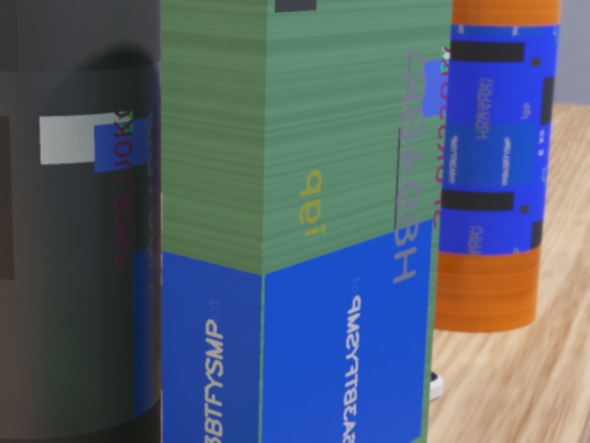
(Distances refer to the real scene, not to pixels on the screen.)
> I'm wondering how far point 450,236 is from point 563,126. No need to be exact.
It comes to 70 centimetres.
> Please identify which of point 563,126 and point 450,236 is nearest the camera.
Point 450,236 is closest.
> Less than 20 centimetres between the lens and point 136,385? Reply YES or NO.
NO.
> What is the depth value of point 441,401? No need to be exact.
Depth: 49 centimetres.
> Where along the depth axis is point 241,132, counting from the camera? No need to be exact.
Maybe 31 centimetres.
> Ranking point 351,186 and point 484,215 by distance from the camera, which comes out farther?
Point 484,215, by depth.
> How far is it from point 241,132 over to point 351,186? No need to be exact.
My estimate is 5 centimetres.
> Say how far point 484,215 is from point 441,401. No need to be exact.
It's about 11 centimetres.
